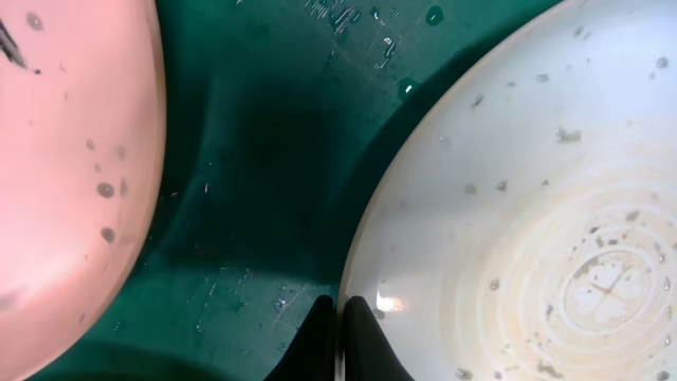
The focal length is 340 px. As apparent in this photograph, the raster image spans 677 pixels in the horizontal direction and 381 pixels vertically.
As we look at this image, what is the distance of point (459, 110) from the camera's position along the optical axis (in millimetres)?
98

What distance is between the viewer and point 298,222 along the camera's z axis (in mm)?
101

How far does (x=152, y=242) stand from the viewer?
0.100 metres

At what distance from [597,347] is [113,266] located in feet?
0.531

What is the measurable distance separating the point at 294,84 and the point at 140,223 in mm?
55

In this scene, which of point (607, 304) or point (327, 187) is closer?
point (327, 187)

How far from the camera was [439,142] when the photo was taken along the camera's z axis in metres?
0.101

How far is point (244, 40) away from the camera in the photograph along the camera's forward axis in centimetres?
8.7

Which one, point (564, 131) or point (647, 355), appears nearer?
point (564, 131)

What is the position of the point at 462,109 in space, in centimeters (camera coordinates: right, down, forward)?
(3.5, -2.4, 9.9)

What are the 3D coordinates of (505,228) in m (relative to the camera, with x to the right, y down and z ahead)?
(0.053, 0.012, 0.110)

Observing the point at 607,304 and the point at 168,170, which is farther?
the point at 607,304

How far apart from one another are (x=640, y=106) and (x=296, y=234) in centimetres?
11.1

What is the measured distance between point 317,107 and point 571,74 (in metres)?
0.074

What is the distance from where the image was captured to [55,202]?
8.8 centimetres

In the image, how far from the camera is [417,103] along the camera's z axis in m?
0.096

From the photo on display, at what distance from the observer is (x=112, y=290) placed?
0.090 meters

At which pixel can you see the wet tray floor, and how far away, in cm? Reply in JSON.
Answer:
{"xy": [264, 138], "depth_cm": 9.4}
